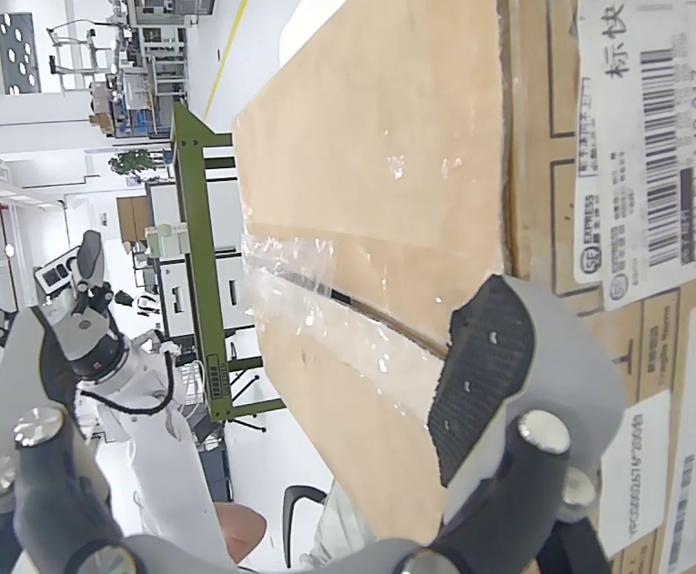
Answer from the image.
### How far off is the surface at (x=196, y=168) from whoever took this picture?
858 mm.

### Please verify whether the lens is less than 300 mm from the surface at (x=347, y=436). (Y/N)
Y.

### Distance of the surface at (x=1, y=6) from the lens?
4965 mm.

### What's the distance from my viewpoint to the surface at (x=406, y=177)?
139 mm.

